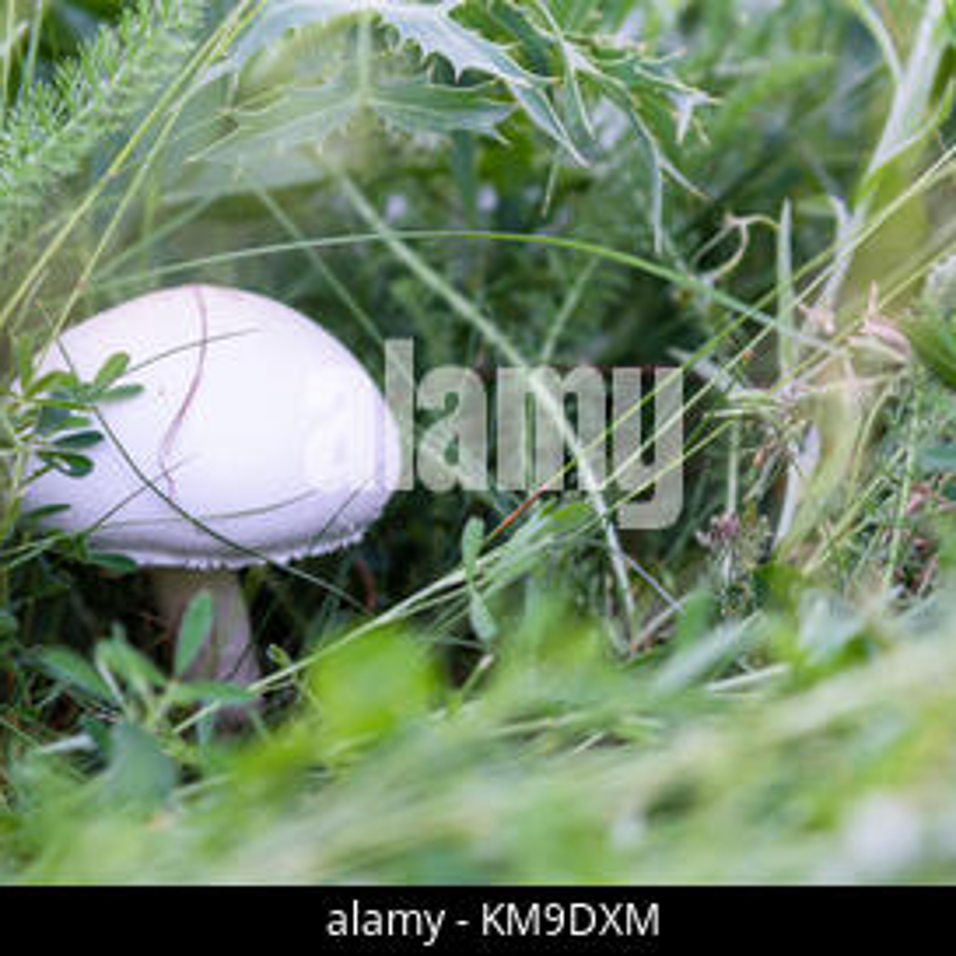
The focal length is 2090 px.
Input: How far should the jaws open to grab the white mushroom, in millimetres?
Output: 81
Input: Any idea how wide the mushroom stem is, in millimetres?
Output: 17
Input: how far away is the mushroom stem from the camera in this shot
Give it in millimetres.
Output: 471
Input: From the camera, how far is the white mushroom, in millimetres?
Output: 419
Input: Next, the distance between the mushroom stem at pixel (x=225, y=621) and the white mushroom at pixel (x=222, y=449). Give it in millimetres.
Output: 65
